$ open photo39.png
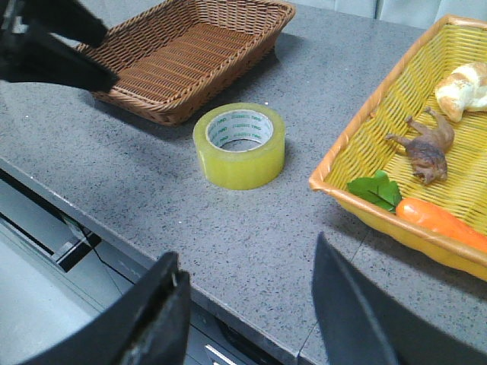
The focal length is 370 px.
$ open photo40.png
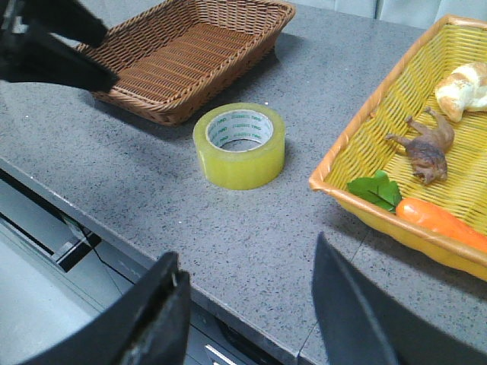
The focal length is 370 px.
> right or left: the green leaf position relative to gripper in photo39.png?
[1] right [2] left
[1]
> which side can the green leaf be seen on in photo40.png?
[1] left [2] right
[2]
